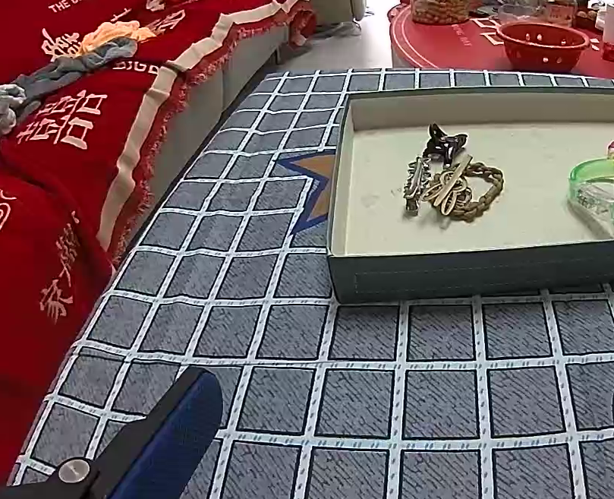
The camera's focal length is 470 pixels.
Question: Could you estimate how far the point at (266, 358) is from the camera, in centimetres? No need to be exact. Digits only.
Answer: 24

Question: At what distance from the camera does the point at (597, 430) appear, in centimetres? No need to be exact. Digits only.
Answer: 17

Question: Between the point at (209, 418) and the point at (54, 165), how much farther out is the latter, in centimetres? No need to be exact. Digits only.
Answer: 70

